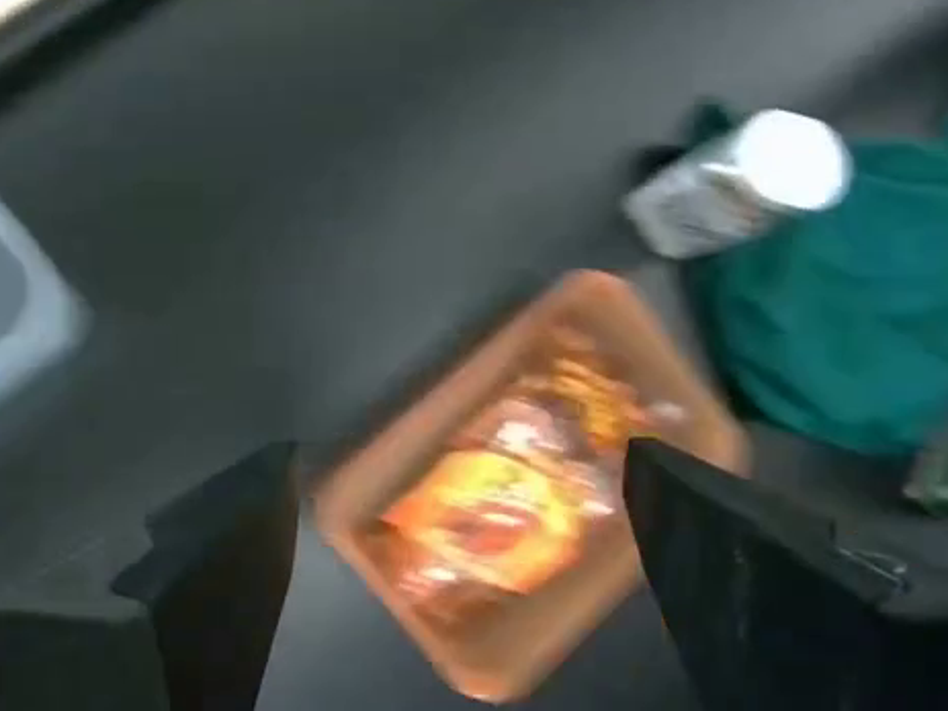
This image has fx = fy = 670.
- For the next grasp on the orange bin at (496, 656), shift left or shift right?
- Right.
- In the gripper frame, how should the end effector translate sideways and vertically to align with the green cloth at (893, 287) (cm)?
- Right 27.8 cm; down 4.4 cm.
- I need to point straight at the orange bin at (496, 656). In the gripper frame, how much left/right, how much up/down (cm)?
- Right 3.4 cm; down 19.9 cm.
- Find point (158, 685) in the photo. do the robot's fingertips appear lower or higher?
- Higher.
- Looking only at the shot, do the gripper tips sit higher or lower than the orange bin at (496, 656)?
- Higher.
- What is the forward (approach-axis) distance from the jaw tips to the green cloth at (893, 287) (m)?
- About 0.283 m.
